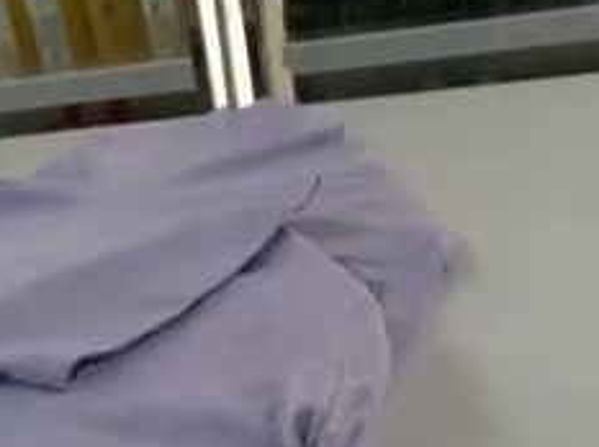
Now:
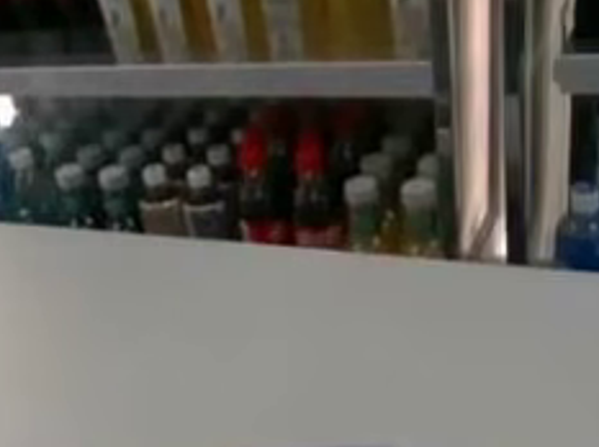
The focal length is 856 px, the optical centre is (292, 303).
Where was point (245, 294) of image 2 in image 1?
[116, 147]
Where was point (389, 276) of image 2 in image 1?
[216, 123]
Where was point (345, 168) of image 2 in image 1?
hidden
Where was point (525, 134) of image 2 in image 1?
hidden
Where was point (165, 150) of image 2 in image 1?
out of view
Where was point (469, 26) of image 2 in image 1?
[216, 17]
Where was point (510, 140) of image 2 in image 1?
hidden
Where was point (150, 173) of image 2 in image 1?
out of view
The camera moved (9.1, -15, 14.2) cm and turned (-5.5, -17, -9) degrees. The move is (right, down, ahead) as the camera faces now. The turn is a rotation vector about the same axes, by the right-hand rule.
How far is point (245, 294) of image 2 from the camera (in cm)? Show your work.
Same point in image 1: (116, 147)
Lens distortion: small
Without the rotation = (116, 147) rotated by (5.5, 17, 9) degrees = (404, 57)
Disparity in y = 57 - 294 = -237 px
Pixels from centre = 57 - 303 = -246 px
Depth = (focal length × move down - pixels from centre × move ahead) / disparity = (856 × (-15) - (-246) × 14.2) / (-237) = (-12840 - (-3493.2)) / (-237) = -9346.8 / (-237) = 39.4 cm
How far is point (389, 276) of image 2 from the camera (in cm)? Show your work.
Same point in image 1: (216, 123)
Lens distortion: small
Without the rotation = (216, 123) rotated by (5.5, 17, 9) degrees = (511, 40)
Disparity in y = 40 - 276 = -236 px
Pixels from centre = 40 - 303 = -263 px
Depth = (focal length × move down - pixels from centre × move ahead) / disparity = (856 × (-15) - (-263) × 14.2) / (-236) = (-12840 - (-3734.6)) / (-236) = -9105.4 / (-236) = 38.6 cm
